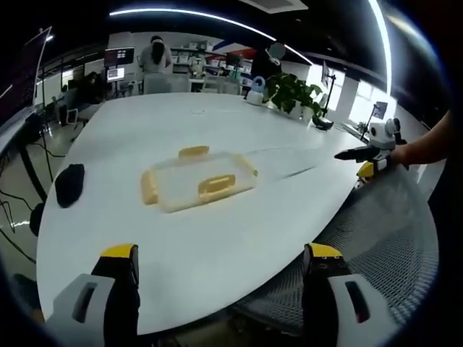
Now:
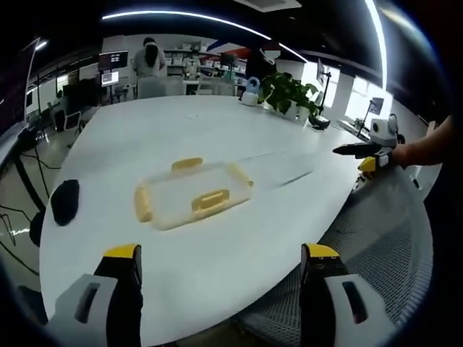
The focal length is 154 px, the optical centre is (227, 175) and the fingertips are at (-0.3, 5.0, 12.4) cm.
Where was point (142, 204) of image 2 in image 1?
[148, 188]
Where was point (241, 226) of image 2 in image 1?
[246, 212]
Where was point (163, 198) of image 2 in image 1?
[169, 182]
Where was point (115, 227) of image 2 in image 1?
[119, 210]
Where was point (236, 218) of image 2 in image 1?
[241, 204]
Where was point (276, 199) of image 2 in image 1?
[280, 189]
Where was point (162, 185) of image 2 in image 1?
[169, 170]
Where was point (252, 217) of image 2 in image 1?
[256, 204]
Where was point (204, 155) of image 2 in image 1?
[210, 145]
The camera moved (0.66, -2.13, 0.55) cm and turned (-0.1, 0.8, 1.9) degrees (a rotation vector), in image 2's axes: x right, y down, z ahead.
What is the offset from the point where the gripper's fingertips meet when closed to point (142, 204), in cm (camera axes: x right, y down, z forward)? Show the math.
Match in image 1: (148, 188)
Lens distortion: too large to triangulate
Depth ≈ 20.2 cm
Right of the camera ≈ -12.9 cm
Down from the camera ≈ 4.4 cm
From the fingertips = (right, down, depth) − fingertips = (-12.9, 4.4, 20.2) − (-0.3, 5.0, 12.4) = (-12.6, -0.6, 7.8) cm
If I closed now, would that point be between the fingertips? no
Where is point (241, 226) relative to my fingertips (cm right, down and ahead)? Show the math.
Match in image 1: (246, 212)
Lens distortion: too large to triangulate
Depth ≈ 21.3 cm
Right of the camera ≈ 1.9 cm
Down from the camera ≈ 7.4 cm
From the fingertips = (right, down, depth) − fingertips = (1.9, 7.4, 21.3) − (-0.3, 5.0, 12.4) = (2.2, 2.4, 8.9) cm
If I closed now, would that point be between the fingertips? no
